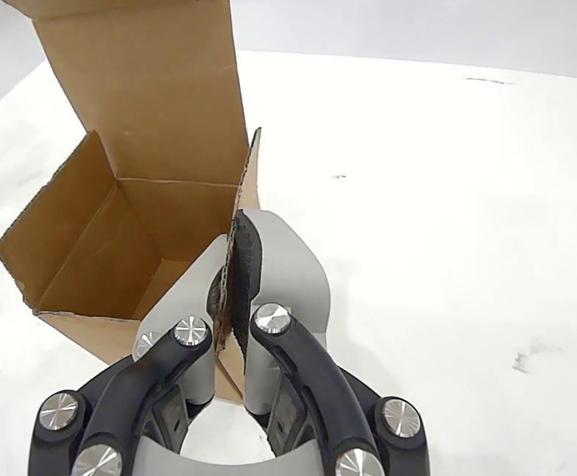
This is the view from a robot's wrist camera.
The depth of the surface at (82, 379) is 22.5 centimetres.
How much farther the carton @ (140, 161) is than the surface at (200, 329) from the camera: 8.2 centimetres.
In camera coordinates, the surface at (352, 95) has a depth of 32.7 centimetres.
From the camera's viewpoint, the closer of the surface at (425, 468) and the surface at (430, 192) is the surface at (425, 468).
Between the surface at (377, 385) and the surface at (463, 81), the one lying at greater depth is the surface at (463, 81).
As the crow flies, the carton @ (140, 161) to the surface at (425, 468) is 15.9 centimetres.
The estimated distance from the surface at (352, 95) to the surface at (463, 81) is 9.2 centimetres.
